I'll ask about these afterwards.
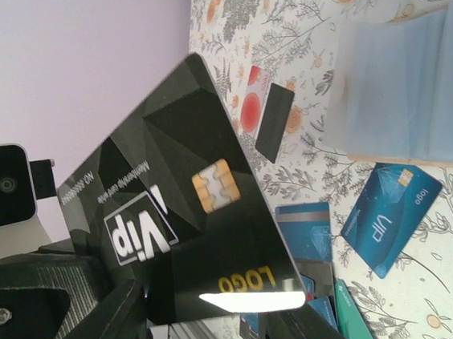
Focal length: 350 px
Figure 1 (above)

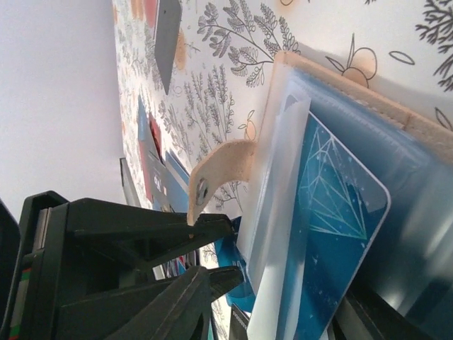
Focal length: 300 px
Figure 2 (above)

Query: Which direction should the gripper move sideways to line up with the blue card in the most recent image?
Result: Right.
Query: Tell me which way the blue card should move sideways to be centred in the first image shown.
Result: Left.
